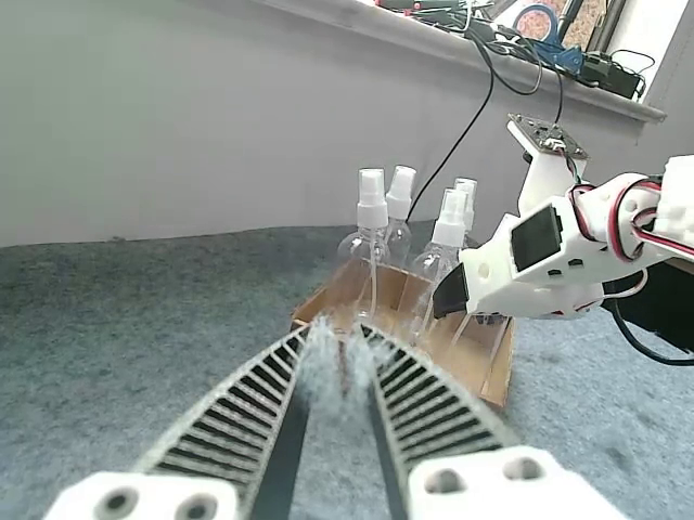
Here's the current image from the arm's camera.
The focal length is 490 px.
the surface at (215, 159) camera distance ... 50 centimeters
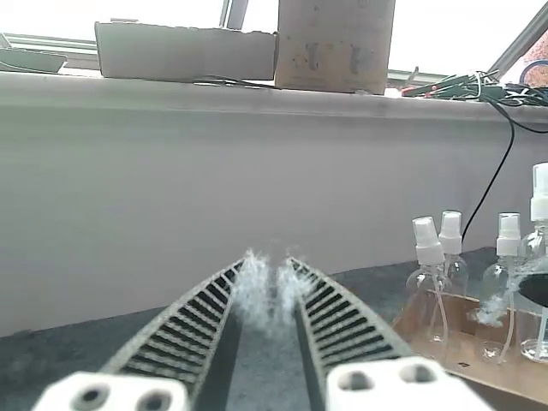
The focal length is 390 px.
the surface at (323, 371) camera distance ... 9 centimeters
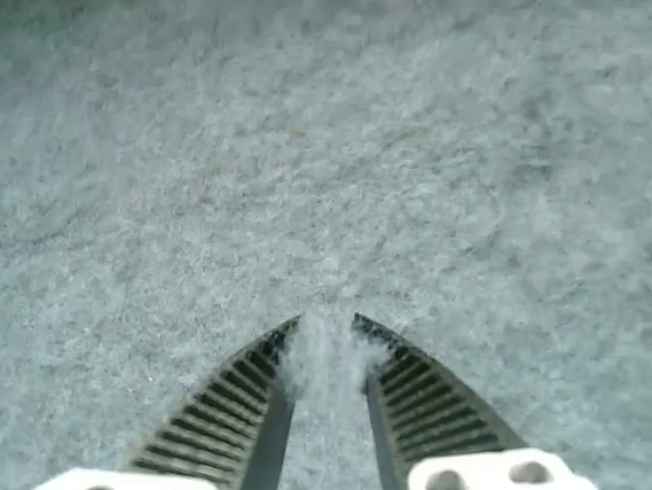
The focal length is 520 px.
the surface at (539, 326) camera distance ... 19 centimeters
